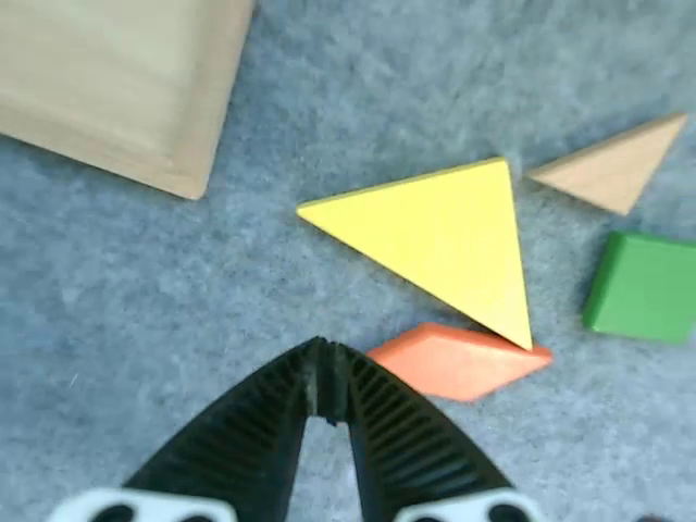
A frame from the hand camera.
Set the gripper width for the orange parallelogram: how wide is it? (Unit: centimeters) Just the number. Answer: 2.7
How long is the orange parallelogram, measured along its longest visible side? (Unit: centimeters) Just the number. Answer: 5.5
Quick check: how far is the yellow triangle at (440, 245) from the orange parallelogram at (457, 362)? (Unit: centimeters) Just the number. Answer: 4.5
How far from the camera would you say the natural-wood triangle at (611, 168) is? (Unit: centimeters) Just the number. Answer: 15.0
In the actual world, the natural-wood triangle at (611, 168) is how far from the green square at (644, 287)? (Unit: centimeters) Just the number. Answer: 4.4
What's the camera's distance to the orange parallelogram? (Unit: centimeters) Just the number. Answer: 17.6
